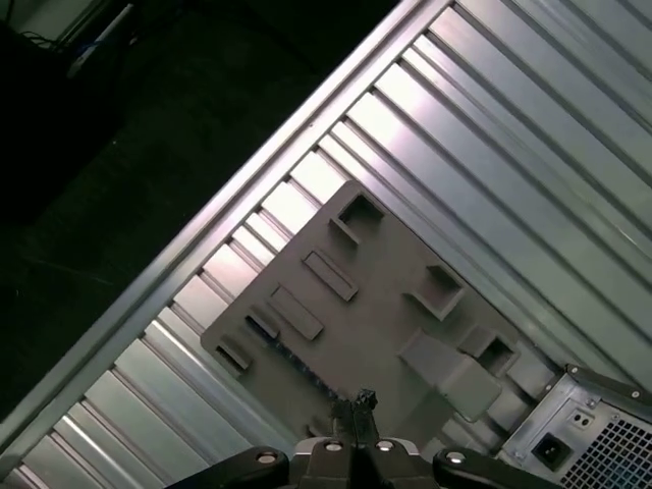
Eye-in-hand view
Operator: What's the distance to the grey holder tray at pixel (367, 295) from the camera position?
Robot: 0.371 meters.
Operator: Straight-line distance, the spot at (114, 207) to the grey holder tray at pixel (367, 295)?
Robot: 1.057 meters.
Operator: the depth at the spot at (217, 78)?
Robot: 1.206 meters.
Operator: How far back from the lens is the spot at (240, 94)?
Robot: 1.201 meters.
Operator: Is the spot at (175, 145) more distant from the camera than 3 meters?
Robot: Nope.
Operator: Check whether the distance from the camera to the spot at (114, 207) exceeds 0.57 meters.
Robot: Yep.
